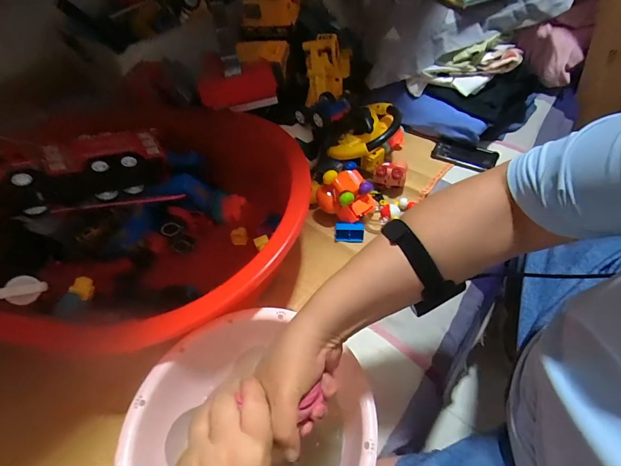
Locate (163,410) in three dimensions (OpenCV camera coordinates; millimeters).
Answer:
(-196, 239, 484)

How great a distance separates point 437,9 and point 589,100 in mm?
515

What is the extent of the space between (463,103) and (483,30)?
17.7cm

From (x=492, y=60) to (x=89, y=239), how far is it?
94.8 centimetres

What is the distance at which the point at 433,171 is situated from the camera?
78.7 cm

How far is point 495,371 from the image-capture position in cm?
110.1

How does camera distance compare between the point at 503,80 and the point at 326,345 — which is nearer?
the point at 326,345

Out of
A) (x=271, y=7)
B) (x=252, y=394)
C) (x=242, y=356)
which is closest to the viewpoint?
(x=252, y=394)

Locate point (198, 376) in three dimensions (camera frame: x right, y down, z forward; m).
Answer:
(-0.165, 0.215, 0.533)

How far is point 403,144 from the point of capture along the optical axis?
84.3 centimetres

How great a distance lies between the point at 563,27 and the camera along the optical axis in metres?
0.85

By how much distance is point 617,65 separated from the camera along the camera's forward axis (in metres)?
0.83

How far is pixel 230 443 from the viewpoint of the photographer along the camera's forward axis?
30.6 cm

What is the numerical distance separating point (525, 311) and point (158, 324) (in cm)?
58.5

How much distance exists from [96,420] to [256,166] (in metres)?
0.51

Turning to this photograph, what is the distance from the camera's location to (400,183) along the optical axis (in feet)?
2.44

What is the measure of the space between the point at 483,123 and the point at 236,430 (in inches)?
30.59

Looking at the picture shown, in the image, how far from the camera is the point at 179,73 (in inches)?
36.34

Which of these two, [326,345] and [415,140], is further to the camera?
[415,140]

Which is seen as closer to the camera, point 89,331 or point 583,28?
point 89,331

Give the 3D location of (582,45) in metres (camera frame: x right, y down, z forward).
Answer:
(0.713, -0.490, 0.844)

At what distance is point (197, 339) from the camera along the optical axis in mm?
514

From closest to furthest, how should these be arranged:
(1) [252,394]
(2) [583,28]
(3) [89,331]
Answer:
(1) [252,394] → (3) [89,331] → (2) [583,28]
